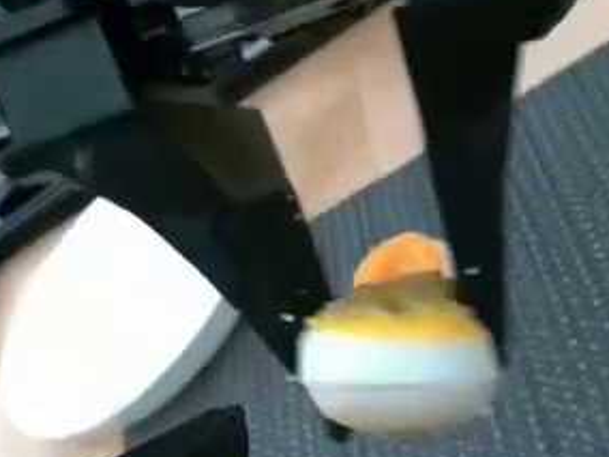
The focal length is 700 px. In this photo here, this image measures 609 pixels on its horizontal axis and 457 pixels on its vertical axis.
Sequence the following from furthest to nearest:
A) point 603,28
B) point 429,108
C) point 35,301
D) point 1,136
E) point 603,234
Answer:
point 35,301 > point 603,28 > point 603,234 > point 1,136 > point 429,108

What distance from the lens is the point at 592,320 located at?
8.98 inches

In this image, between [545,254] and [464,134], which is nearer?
[464,134]

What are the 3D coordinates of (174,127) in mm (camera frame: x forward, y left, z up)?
(125, 21, 17)

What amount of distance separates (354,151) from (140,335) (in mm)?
154

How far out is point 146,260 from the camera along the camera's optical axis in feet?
1.41

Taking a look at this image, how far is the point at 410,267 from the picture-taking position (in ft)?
0.91

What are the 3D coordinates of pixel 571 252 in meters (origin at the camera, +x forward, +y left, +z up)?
(0.251, -0.101, -0.008)

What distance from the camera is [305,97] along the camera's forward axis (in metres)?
0.44

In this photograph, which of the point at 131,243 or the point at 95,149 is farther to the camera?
the point at 131,243

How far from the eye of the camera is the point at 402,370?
0.367 ft

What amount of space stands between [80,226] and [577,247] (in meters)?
0.34

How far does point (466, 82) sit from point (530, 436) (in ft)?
0.49

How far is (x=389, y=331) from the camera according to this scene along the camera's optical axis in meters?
0.11

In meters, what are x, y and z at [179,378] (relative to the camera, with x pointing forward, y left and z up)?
(0.340, 0.058, -0.072)

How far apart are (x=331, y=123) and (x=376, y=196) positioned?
3.13 inches

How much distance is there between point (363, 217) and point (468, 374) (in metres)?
0.23

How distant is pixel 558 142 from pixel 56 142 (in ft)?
0.73

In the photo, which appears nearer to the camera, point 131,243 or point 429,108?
point 429,108

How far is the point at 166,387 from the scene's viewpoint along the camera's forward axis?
34.0 cm

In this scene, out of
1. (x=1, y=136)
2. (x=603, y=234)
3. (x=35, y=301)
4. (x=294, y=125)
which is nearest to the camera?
(x=1, y=136)

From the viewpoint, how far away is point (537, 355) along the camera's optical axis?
0.23 metres

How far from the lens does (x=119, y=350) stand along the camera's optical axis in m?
0.40
